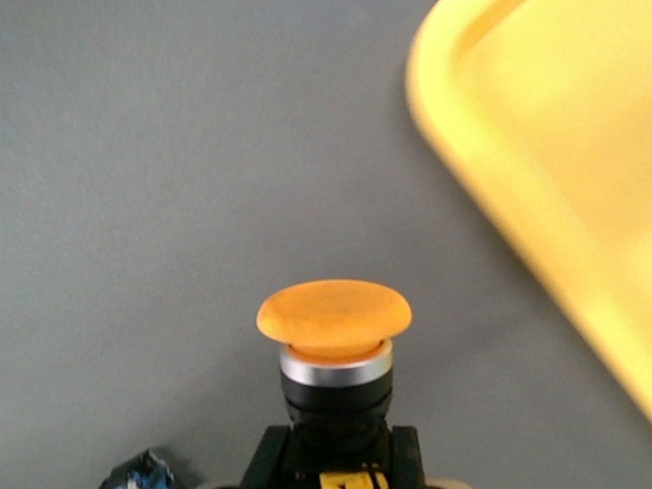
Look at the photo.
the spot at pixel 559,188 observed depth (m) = 0.246
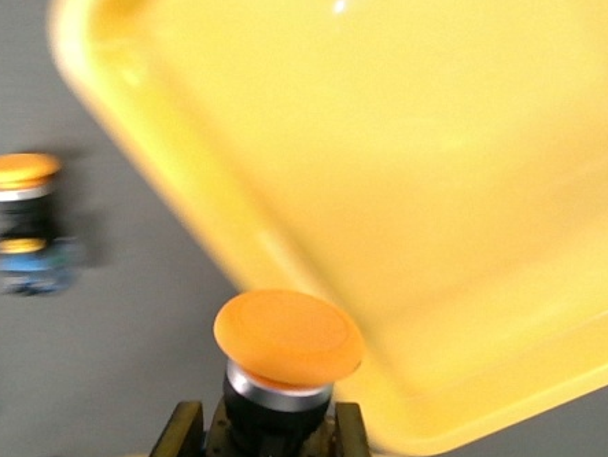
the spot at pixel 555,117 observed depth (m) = 0.274
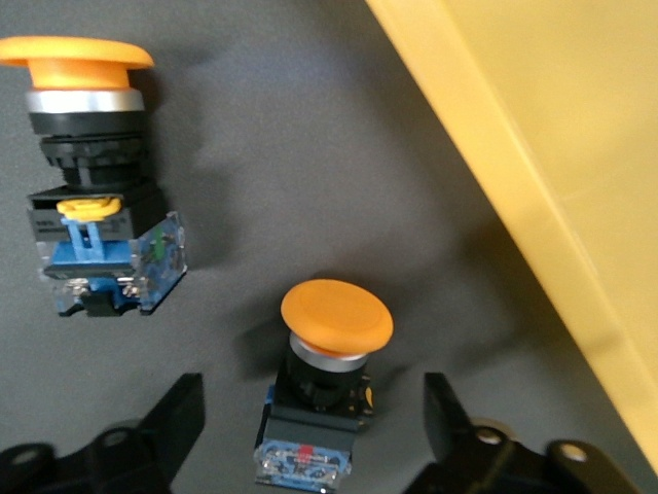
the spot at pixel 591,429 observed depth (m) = 0.178
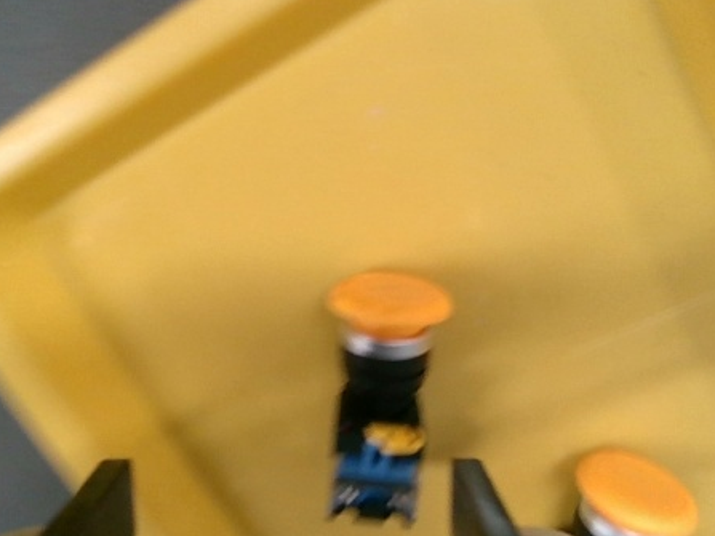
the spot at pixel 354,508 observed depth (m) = 0.205
